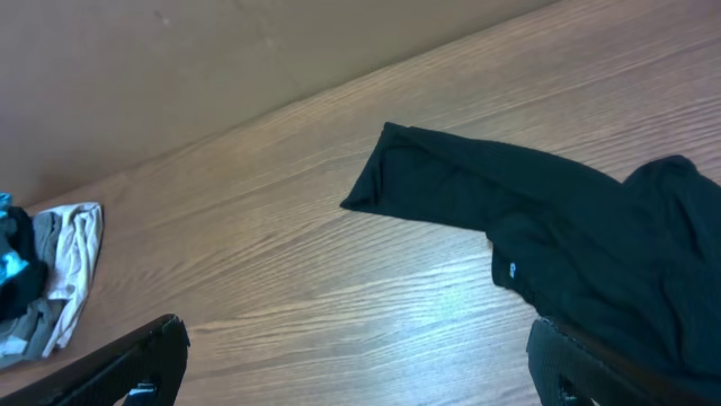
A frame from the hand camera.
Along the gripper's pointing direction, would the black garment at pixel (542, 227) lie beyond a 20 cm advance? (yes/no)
yes
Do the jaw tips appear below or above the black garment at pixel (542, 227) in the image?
below
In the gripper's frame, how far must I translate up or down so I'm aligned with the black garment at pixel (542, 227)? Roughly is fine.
14 cm down
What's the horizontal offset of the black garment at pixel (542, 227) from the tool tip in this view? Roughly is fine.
23 cm right
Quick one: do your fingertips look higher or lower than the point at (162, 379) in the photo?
higher
